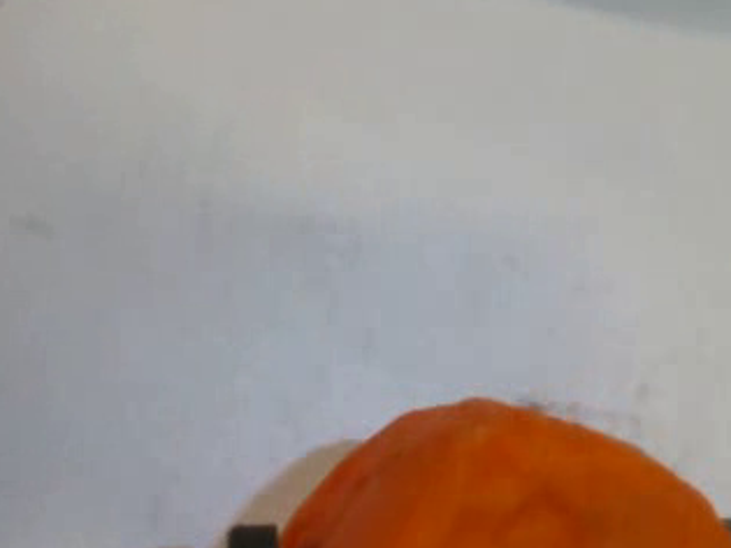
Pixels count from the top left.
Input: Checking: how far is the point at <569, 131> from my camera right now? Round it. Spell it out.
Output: ten inches
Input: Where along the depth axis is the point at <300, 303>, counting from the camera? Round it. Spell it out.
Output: ten inches
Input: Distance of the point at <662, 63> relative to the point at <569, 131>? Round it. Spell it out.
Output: one inch
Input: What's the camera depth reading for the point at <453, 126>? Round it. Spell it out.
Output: ten inches
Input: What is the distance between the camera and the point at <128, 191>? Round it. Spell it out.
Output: ten inches
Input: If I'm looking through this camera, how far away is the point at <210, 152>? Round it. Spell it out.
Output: ten inches
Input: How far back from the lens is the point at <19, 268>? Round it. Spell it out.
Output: nine inches
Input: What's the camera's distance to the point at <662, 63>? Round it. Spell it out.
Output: eleven inches
